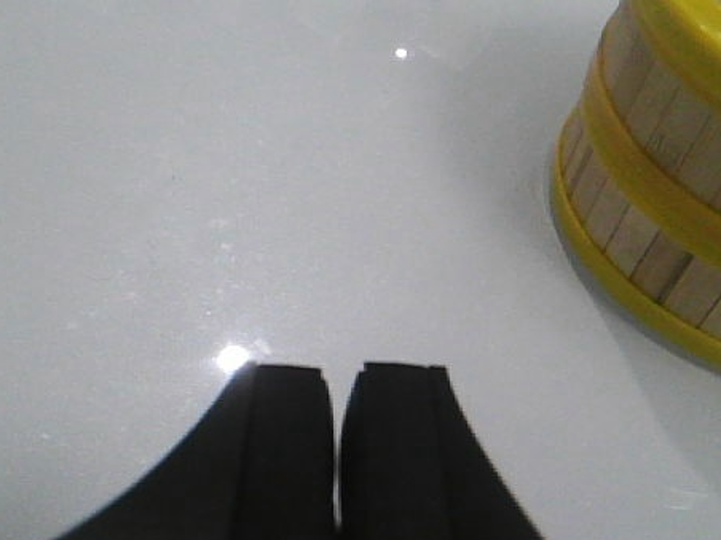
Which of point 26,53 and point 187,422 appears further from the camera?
point 26,53

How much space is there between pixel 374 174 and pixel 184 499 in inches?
13.66

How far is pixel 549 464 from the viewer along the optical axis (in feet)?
1.06

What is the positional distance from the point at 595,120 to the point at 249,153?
17.6cm

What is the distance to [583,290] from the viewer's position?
381 millimetres

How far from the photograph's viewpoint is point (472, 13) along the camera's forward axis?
52.3 cm

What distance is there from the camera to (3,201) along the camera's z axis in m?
0.38

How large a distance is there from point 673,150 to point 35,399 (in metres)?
0.28

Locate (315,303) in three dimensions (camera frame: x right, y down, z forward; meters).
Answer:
(-0.021, 0.015, 0.359)

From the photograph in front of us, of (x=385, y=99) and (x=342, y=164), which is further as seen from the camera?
(x=385, y=99)

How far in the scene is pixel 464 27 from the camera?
511mm

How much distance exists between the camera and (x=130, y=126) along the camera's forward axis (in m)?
0.42

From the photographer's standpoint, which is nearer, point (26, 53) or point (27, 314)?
point (27, 314)

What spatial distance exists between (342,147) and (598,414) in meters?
0.19

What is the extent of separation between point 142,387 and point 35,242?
3.79 inches

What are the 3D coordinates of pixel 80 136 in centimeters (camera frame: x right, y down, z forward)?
(-14.8, -7.1, 41.0)

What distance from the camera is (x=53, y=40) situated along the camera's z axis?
18.07 inches

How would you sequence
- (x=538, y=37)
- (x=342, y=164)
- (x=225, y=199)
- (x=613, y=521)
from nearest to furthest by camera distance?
(x=613, y=521), (x=225, y=199), (x=342, y=164), (x=538, y=37)

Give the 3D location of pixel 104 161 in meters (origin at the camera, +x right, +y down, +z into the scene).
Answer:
(-0.132, -0.056, 0.400)

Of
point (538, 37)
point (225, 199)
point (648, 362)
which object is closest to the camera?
point (648, 362)

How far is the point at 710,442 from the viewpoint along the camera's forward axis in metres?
0.34

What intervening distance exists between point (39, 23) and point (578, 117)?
32.1 centimetres

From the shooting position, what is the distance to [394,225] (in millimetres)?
395
